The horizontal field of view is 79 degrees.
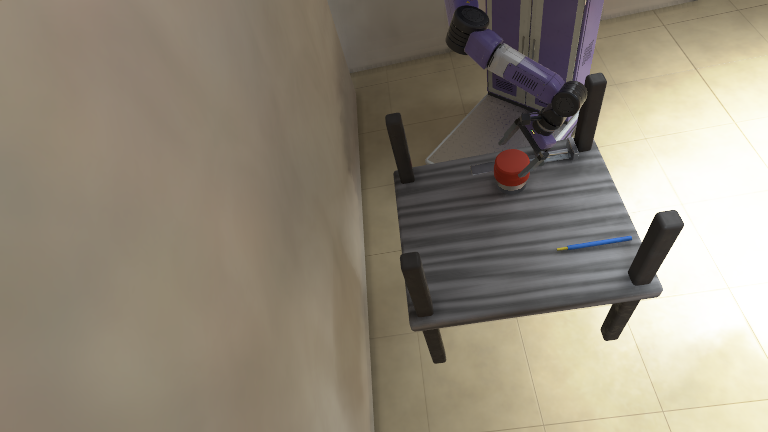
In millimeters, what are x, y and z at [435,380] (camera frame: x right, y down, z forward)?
(223, 712, 2036)

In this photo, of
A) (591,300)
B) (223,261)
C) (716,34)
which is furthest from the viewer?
(716,34)

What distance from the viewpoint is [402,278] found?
2.347 m

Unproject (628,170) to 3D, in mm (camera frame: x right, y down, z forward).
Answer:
(1273, -237, 2450)

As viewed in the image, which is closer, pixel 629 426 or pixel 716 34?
pixel 629 426

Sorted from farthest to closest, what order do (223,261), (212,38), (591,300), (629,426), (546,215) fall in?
(629,426) → (546,215) → (591,300) → (212,38) → (223,261)

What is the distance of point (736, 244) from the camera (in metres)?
2.119

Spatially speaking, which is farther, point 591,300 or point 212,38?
point 591,300

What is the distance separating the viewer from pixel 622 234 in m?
1.381

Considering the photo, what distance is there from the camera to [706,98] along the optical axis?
103.07 inches

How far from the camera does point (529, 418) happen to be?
1.882 meters

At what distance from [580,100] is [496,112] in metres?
1.446

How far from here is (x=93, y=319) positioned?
0.552 m

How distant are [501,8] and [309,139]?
116.7cm

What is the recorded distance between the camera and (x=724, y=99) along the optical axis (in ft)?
8.498

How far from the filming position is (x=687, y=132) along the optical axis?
8.247 ft

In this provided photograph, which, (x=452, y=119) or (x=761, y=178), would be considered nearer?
(x=761, y=178)

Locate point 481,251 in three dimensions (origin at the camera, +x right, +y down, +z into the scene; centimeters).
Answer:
(29.8, 10.9, 143.9)

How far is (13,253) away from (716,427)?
2.179m

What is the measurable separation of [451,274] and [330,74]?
139.2cm

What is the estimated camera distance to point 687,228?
7.241 feet

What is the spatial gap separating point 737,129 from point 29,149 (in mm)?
2993

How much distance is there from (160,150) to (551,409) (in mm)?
1765
